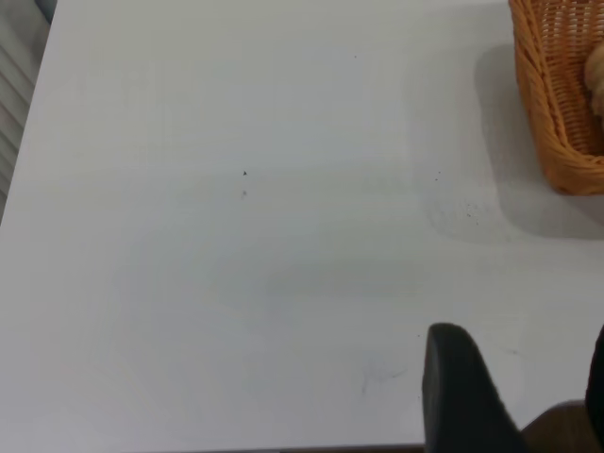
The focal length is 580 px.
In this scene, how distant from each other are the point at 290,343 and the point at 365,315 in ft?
0.202

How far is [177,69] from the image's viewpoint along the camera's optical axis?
57.0 centimetres

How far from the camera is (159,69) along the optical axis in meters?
0.572

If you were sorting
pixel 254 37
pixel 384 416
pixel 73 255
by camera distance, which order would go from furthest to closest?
1. pixel 254 37
2. pixel 73 255
3. pixel 384 416

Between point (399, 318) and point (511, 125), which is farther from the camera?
point (511, 125)

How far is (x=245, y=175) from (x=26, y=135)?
0.712 feet

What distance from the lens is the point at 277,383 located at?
0.428 metres

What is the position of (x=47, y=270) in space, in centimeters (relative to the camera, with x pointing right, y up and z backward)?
(-21.6, -3.1, -48.4)

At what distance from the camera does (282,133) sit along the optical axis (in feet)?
1.729

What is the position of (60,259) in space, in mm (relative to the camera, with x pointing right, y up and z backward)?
(-207, -22, -487)

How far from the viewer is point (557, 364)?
419 millimetres

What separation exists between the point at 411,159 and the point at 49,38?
39.5cm

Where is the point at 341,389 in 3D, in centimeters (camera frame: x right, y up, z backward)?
(2.4, -11.4, -42.2)

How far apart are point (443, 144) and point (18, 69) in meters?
0.550

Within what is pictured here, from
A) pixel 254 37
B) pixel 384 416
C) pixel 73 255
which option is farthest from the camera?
pixel 254 37

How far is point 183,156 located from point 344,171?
14.7 centimetres

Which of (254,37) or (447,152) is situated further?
(254,37)

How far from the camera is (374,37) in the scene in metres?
0.569

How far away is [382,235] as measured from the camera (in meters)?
0.474

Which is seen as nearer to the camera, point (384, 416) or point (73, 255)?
point (384, 416)

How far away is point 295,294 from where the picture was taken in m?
0.457

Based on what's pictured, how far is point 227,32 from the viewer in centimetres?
58.6

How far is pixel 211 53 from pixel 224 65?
0.069ft
